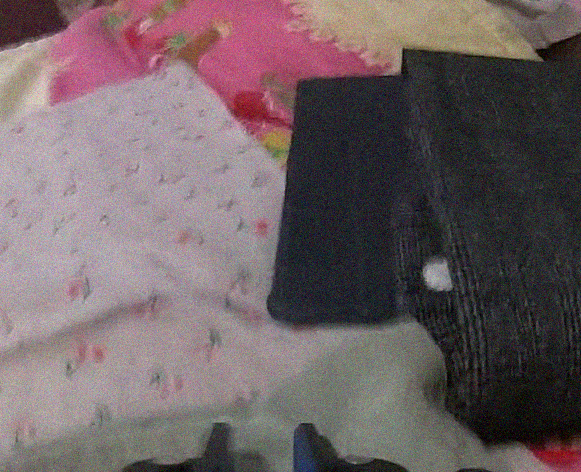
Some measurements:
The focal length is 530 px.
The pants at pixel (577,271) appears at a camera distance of 16.1 centimetres.
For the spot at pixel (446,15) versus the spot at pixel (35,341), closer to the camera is the spot at pixel (35,341).
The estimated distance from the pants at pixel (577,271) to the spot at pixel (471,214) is 4.5 centimetres.
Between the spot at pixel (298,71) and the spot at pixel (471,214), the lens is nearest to the spot at pixel (471,214).
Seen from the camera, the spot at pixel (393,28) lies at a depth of 43.6 centimetres.
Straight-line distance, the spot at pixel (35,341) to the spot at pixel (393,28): 37.9 centimetres.
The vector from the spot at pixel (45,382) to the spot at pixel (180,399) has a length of 5.9 centimetres.
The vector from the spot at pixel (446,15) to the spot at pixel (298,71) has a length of 15.6 centimetres.
